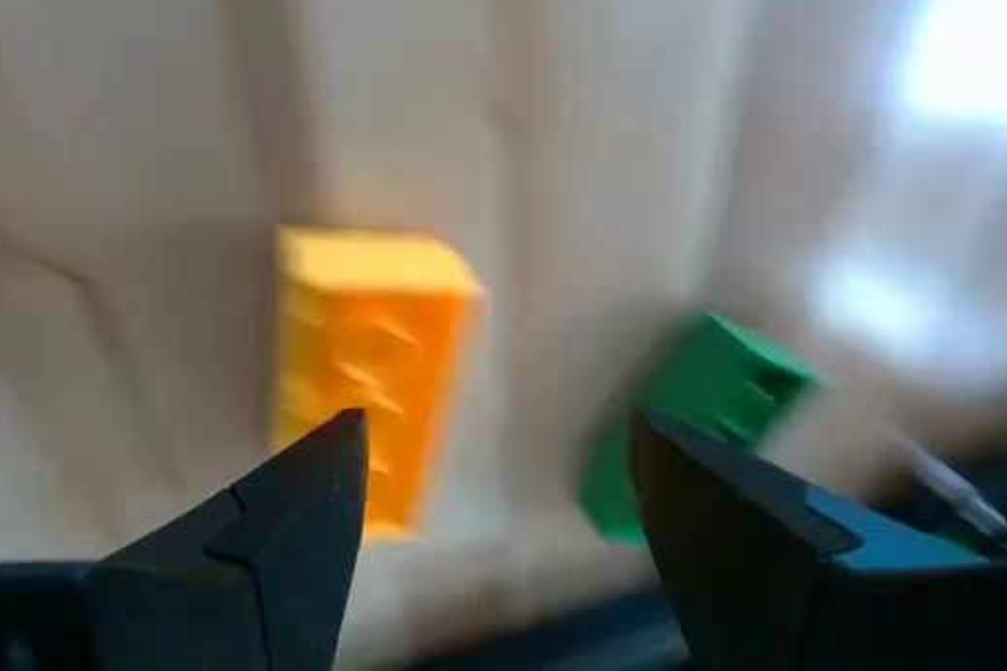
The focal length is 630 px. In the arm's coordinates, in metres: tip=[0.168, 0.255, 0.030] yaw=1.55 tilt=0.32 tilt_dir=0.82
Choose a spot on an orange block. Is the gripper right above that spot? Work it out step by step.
Orange block: at (367, 371)
Where the gripper would land: (472, 365)
Error right in the picture ≈ -0.021 m
Error up in the picture ≈ 0.002 m
Picture right, in the arm's axes = (cos(yaw), sin(yaw)) = (cos(1.55), sin(1.55)) = (0.021, 1.000)
Picture up, in the arm's axes = (-sin(yaw), cos(yaw)) = (-1.000, 0.021)
Move = error right × picture right + error up × picture up = -0.021 × (0.021, 1.000) + 0.002 × (-1.000, 0.021) = (-0.002, -0.021) m
New position = tip + move = (0.168, 0.255) + (-0.002, -0.021) = (0.166, 0.234) m
Distance to move = √((-0.002)² + (-0.021)²) = 0.021 m
Lined up (within 0.02 m)? 0.021 ≥ 0.02, so no
